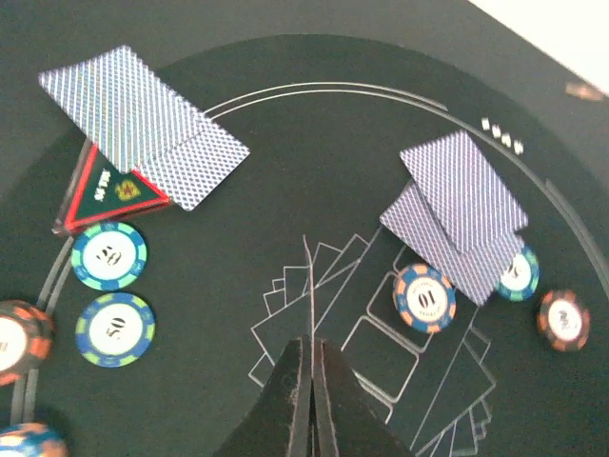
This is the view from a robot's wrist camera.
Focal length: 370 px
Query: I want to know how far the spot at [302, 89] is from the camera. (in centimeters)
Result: 27.5 cm.
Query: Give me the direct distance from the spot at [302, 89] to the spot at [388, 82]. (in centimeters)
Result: 7.1 cm.
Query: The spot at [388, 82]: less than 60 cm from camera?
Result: Yes.
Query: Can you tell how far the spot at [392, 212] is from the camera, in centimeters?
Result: 25.6 cm.
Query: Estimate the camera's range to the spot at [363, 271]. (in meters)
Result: 0.244 m.
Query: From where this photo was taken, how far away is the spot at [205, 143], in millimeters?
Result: 245 mm.
